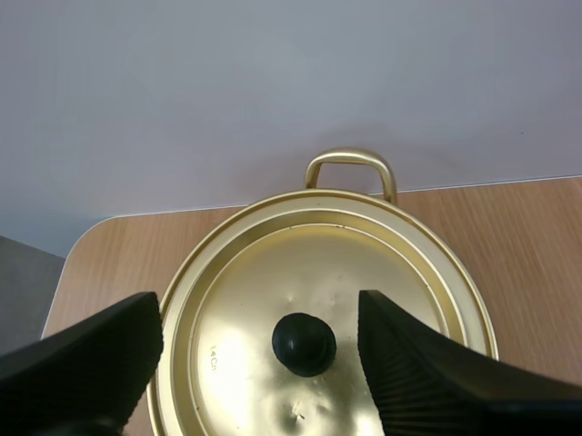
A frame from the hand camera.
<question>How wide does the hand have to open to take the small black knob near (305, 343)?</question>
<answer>I'd put it at 3.0cm.</answer>
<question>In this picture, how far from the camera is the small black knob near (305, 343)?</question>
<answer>The depth is 14.8cm.</answer>
